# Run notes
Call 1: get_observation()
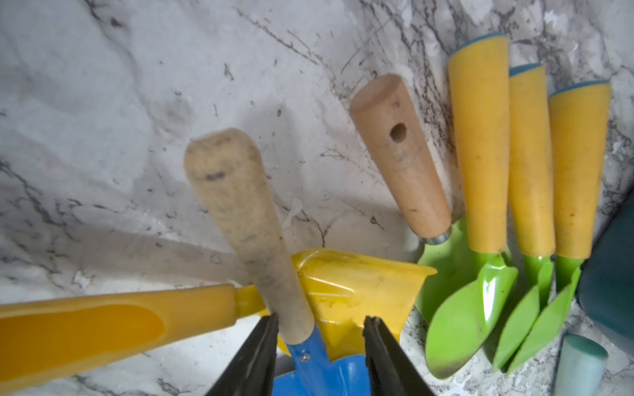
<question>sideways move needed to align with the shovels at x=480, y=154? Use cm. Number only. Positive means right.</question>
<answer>8.1</answer>
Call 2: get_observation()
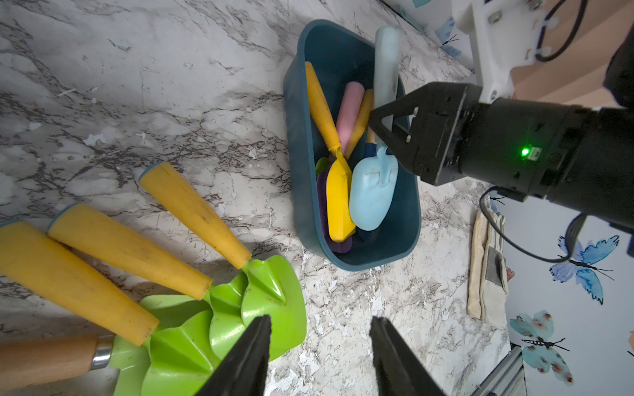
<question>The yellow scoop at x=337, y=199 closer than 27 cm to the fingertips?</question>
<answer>yes</answer>
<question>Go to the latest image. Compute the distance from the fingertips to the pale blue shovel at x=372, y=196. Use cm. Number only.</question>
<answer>16.7</answer>
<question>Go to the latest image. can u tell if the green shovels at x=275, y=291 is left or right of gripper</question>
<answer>left</answer>
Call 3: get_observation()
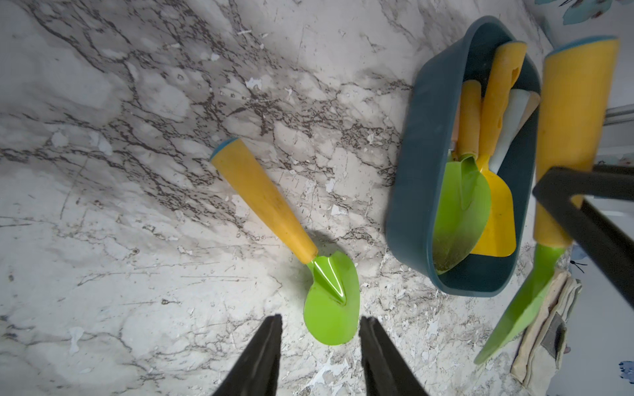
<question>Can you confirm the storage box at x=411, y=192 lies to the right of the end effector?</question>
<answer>yes</answer>
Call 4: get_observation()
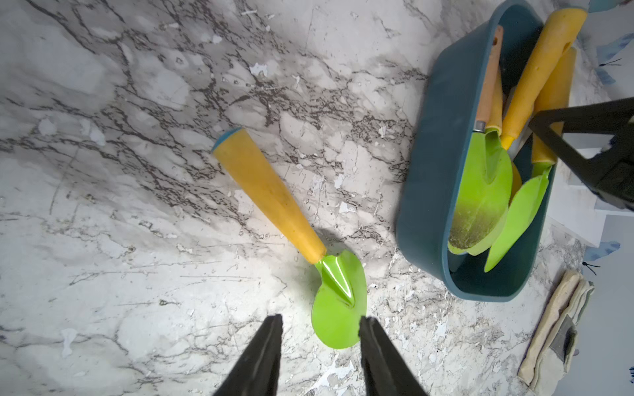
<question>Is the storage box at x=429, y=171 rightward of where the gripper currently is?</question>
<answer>yes</answer>
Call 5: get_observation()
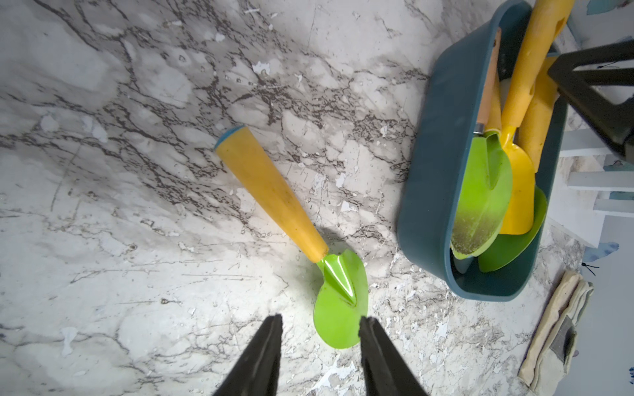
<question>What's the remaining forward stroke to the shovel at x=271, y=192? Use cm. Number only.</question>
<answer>6.9</answer>
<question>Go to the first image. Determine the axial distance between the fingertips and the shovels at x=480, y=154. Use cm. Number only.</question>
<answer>4.9</answer>
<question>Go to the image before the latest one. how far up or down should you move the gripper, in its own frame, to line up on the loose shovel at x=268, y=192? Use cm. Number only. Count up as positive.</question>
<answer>2.8</answer>
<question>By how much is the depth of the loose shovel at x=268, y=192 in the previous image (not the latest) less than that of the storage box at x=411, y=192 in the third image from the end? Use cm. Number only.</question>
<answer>6.6</answer>
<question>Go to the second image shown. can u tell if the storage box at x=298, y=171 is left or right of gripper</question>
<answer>left</answer>
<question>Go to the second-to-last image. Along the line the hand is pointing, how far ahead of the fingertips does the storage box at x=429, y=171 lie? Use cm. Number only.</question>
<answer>12.8</answer>
